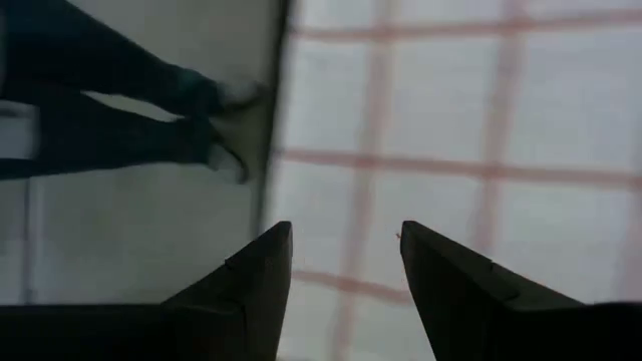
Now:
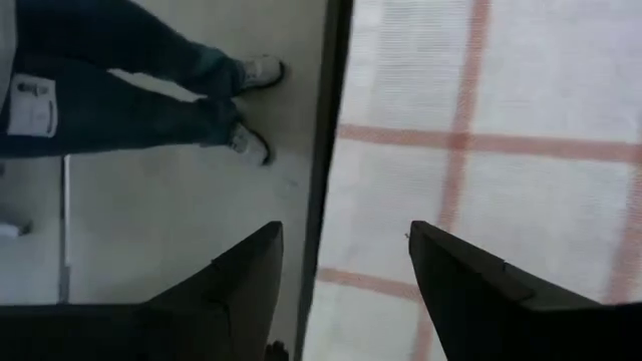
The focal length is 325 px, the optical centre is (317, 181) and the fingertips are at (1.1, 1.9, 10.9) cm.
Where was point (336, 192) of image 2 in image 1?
[282, 202]
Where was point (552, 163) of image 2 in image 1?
[428, 178]
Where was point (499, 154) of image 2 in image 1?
[394, 172]
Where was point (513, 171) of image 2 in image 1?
[403, 185]
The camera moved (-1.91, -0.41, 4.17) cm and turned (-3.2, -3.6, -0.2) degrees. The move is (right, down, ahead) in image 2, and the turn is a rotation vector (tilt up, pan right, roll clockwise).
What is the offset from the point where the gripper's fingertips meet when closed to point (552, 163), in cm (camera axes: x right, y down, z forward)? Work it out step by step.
In image 1: (428, 178)
Lens distortion: small
With the camera's turn undone = (428, 178) rotated by (3.2, 3.6, 0.2) degrees = (452, 160)
Shift in x = 452 - 552 = -100 px
Pixels from centre = 452 - 317 = 135 px
Depth = (focal length * move right - pixels from centre * move ahead) / shift = (325 * (-1.91) - 135 * 4.17) / (-100) = (-620.75 - 562.95) / (-100) = -1183.7 / (-100) = 11.8 cm
Right of the camera = (x - centre x) * depth / focal length = (552 - 317) * 11.8 / 325 = 8.5 cm
Down from the camera = (y - centre y) * depth / focal length = (163 - 181) * 11.8 / 325 = -0.7 cm
From the fingertips = (right, down, depth) - fingertips = (8.5, -0.7, 11.8) - (1.1, 1.9, 10.9) = (7.4, -2.6, 0.9) cm
Between the fingers? no
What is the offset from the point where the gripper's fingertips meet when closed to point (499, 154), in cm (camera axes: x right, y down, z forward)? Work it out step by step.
In image 1: (394, 172)
Lens distortion: small
With the camera's turn undone = (394, 172) rotated by (3.2, 3.6, 0.2) degrees = (416, 154)
Shift in x = 416 - 499 = -83 px
Pixels from centre = 416 - 317 = 99 px
Depth = (focal length * move right - pixels from centre * move ahead) / shift = (325 * (-1.91) - 99 * 4.17) / (-83) = (-620.75 - 412.83) / (-83) = -1033.58 / (-83) = 12.5 cm
Right of the camera = (x - centre x) * depth / focal length = (499 - 317) * 12.5 / 325 = 7.0 cm
Down from the camera = (y - centre y) * depth / focal length = (154 - 181) * 12.5 / 325 = -1.0 cm
From the fingertips = (right, down, depth) - fingertips = (7.0, -1.0, 12.5) - (1.1, 1.9, 10.9) = (5.9, -2.9, 1.6) cm
Between the fingers? no
